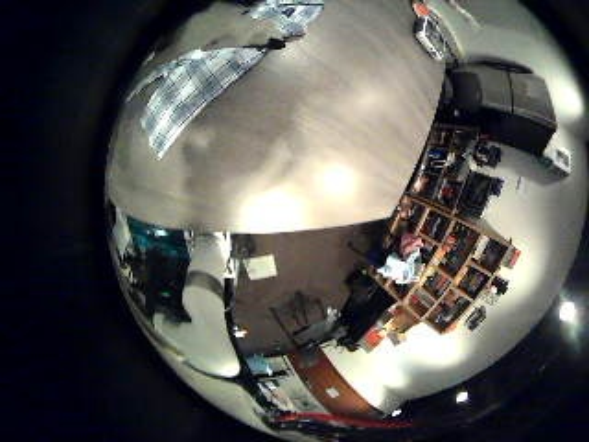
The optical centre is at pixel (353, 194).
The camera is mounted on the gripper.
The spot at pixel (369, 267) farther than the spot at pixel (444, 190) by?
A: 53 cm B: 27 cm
A
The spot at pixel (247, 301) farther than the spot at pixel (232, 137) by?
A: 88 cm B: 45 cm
A
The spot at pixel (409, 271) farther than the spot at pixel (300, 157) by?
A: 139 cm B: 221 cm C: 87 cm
C
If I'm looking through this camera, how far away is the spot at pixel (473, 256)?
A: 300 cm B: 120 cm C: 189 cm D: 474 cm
B
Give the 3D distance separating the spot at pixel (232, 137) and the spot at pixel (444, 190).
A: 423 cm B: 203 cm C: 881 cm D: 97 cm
B
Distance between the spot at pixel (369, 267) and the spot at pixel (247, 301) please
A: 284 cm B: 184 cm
B
